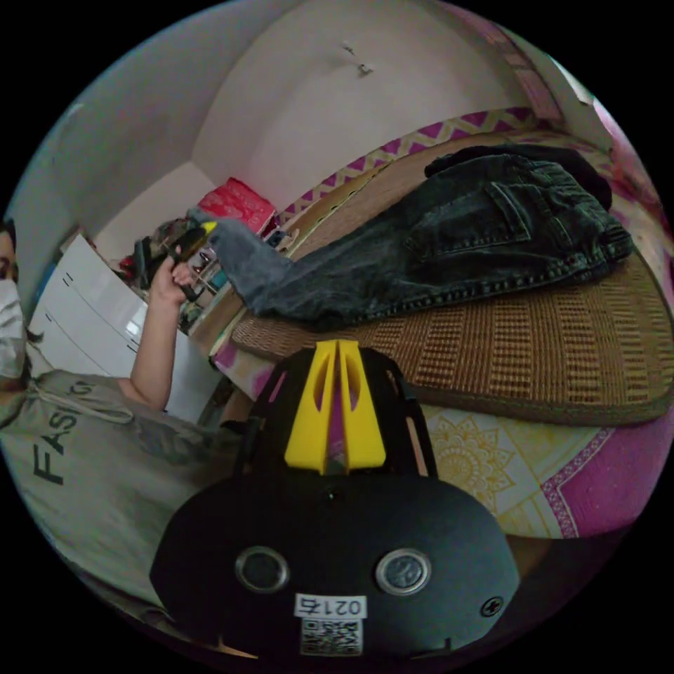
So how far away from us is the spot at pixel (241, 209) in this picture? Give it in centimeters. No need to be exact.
306 cm

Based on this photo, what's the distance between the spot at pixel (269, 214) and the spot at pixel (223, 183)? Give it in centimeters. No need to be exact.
128 cm

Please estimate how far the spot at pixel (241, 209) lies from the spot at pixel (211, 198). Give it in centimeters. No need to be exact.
67 cm

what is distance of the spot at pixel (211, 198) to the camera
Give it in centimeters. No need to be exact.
275 cm

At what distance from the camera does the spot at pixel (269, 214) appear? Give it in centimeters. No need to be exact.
330 cm

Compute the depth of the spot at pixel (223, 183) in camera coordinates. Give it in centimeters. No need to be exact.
285 cm

